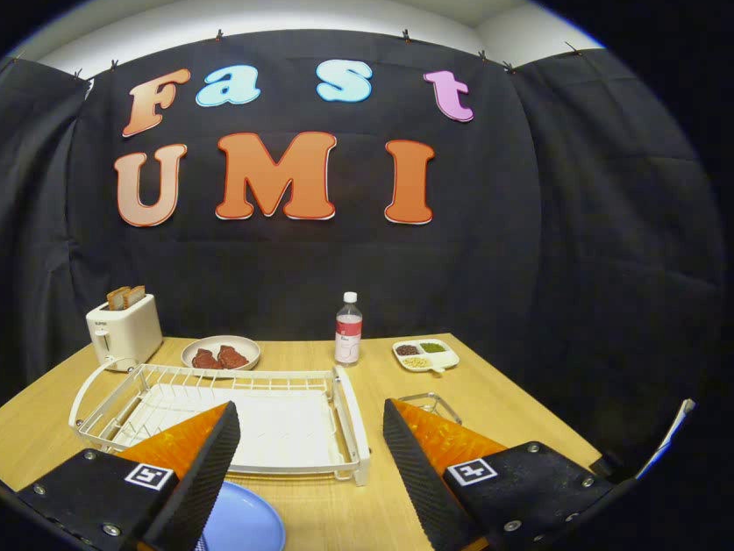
1500 millimeters: is point (345, 75) farther than that from the camera? Format: JSON
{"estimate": false}
Distance of point (333, 492) relative to point (506, 324) (mm)? Format: JSON
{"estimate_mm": 858}
What's the distance to point (157, 357) from the camera position (mm)? Format: JSON
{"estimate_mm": 551}
